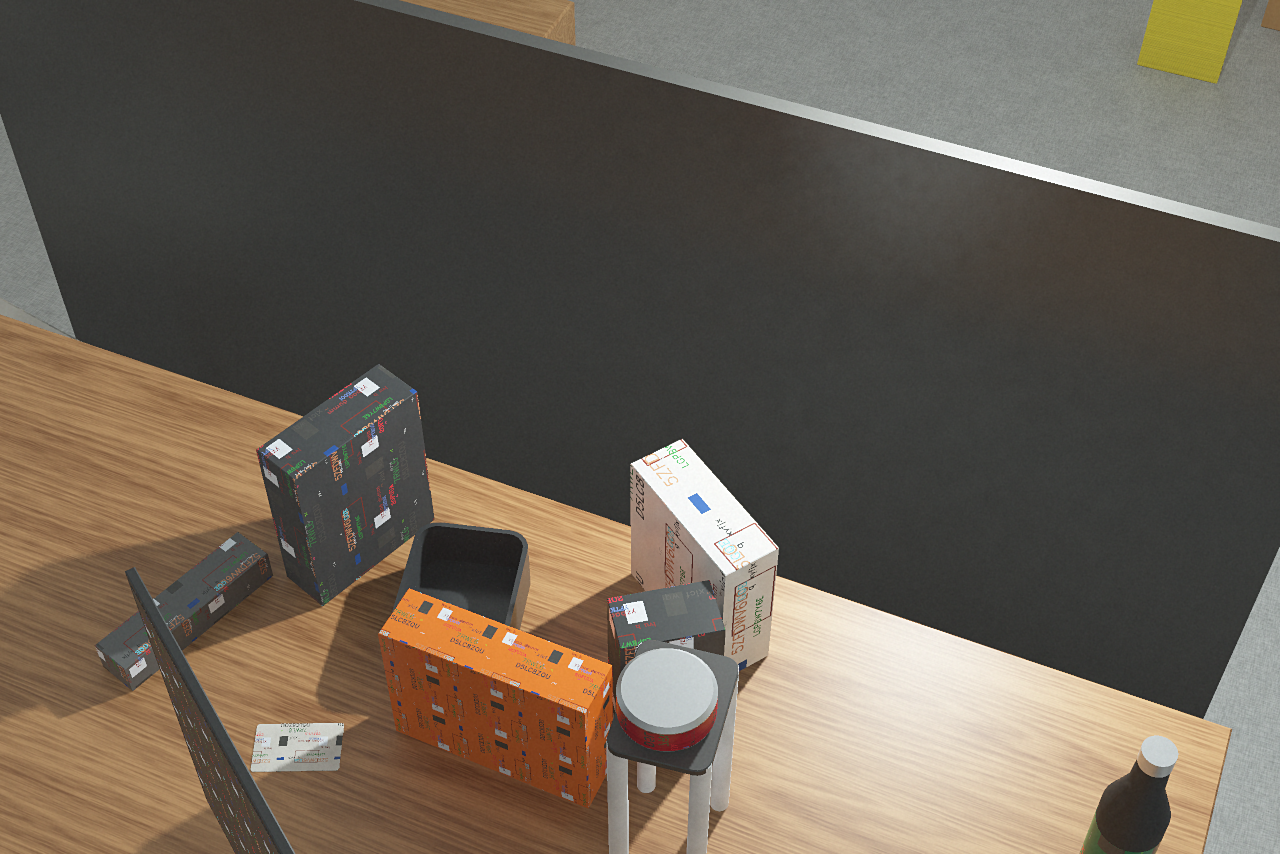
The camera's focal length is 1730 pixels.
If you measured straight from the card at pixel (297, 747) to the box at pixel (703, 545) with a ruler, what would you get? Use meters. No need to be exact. 0.4 m
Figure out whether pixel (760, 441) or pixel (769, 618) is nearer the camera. pixel (769, 618)
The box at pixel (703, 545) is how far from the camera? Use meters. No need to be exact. 1.6 m
